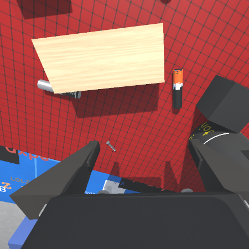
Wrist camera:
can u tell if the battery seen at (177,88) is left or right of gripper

Right

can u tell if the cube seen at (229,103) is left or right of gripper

Right

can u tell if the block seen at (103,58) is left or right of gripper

Left

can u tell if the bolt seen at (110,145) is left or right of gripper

Left

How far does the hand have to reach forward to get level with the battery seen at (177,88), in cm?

6.9 centimeters

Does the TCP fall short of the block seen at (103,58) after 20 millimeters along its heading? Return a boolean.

True

